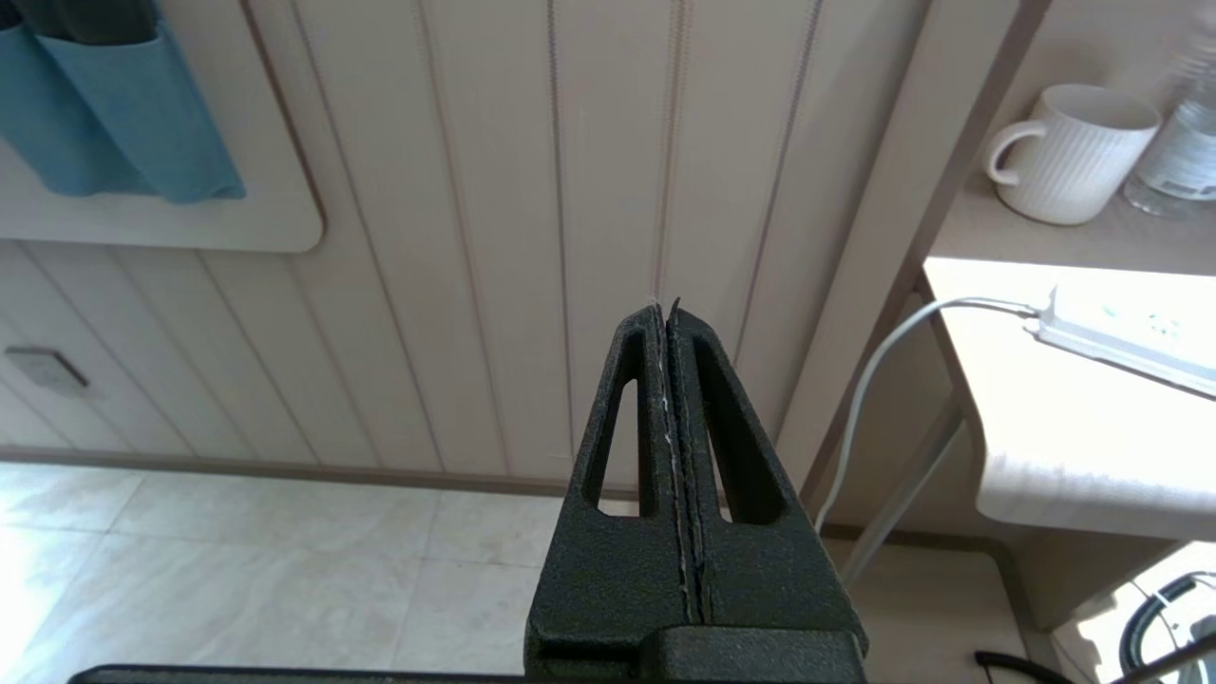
Operator: If something is placed just left of the wall socket in the picture, is it on the side of the wall socket that faces the mug?
a: no
b: yes
Robot: a
Operator: Would the mug need a longer hook than the wall socket to pull it in to the camera?
a: yes
b: no
Robot: b
Operator: Suppose the frame gets spun around a half turn. Would the white power strip then be to the left or right of the wall socket?
a: right
b: left
Robot: b
Operator: With pixel rows counted downward from the top edge, which has the smaller row number, the mug or the wall socket?
a: the wall socket
b: the mug
Robot: b
